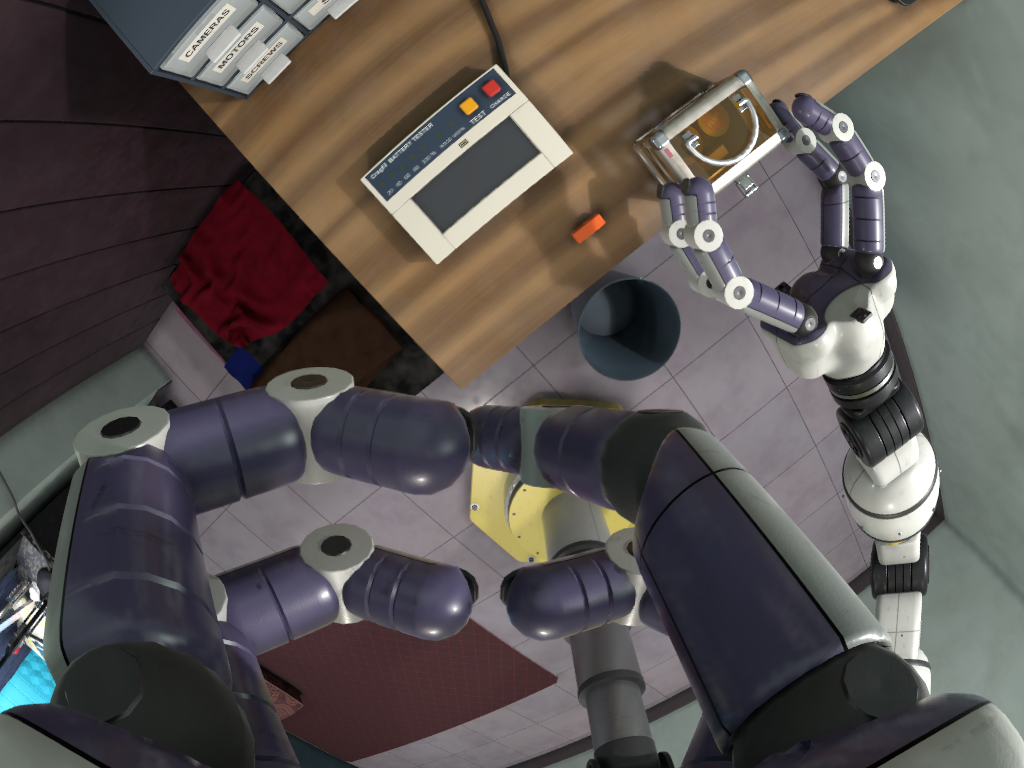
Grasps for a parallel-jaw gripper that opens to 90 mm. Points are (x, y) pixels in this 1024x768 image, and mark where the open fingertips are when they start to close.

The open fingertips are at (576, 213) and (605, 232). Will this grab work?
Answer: Yes

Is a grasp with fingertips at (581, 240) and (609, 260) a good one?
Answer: No

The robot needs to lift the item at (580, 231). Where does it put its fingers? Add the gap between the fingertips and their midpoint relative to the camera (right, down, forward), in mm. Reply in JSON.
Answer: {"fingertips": [[576, 213], [597, 240]], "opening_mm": 35, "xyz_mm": [74, -154, 474]}

